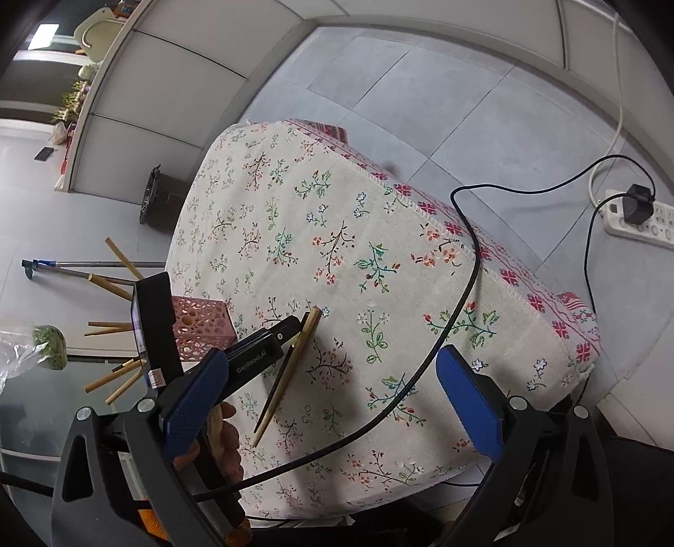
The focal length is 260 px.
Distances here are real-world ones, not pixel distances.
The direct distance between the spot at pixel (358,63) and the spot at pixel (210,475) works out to 96.9 cm.
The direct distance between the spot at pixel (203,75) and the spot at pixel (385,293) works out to 120.8 cm.
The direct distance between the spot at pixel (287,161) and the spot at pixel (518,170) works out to 39.7 cm.
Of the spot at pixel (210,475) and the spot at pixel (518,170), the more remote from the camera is the spot at pixel (518,170).
